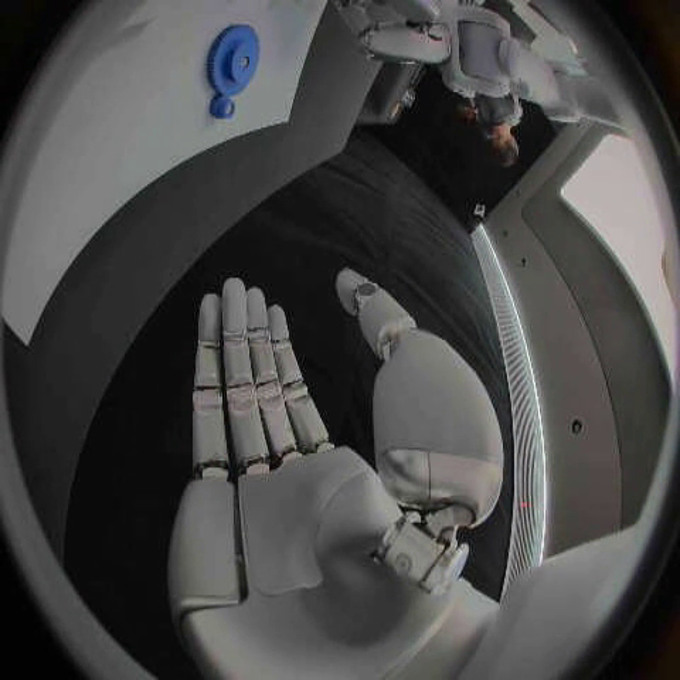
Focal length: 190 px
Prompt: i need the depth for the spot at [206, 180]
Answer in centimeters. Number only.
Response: 17.5

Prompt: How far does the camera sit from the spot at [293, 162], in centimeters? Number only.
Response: 37.1

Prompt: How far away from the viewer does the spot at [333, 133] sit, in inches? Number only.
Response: 18.1

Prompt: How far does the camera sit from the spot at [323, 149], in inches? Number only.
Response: 18.7

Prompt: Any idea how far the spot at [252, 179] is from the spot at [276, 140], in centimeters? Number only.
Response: 7.3

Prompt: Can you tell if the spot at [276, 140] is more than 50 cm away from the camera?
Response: No

